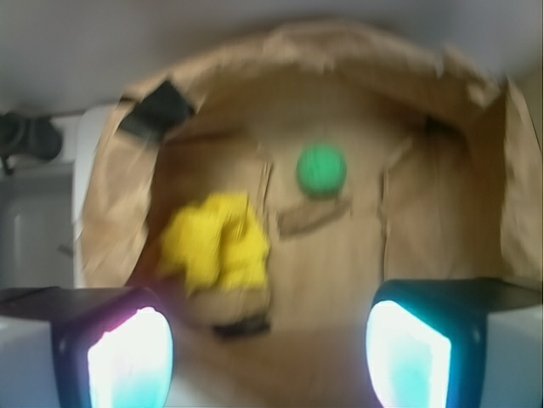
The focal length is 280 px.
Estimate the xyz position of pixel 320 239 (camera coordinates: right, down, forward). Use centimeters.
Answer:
(5.4, 2.7, 24.4)

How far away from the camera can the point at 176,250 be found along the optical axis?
0.193 m

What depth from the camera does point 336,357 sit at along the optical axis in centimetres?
23.5

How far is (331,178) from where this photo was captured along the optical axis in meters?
0.220

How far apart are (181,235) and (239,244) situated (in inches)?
1.91

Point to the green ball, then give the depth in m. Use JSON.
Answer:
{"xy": [322, 168], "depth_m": 0.219}

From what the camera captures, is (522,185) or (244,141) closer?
(522,185)

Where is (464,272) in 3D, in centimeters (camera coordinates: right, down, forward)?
(17.1, 5.3, 22.1)

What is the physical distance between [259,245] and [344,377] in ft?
0.451

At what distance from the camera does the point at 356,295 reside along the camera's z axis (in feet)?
0.786

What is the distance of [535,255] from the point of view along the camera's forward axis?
0.136 m

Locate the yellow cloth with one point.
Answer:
(217, 242)

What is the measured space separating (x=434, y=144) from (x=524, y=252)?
0.129m

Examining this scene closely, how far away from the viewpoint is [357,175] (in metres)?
0.247

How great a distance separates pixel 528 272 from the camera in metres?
0.137

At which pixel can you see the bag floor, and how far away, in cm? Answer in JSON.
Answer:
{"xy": [340, 256], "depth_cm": 24.3}

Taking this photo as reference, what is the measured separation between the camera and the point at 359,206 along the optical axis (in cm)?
24.5

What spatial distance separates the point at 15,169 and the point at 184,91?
244mm

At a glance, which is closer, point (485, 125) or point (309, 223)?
point (485, 125)

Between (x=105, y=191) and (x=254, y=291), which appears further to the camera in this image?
(x=254, y=291)
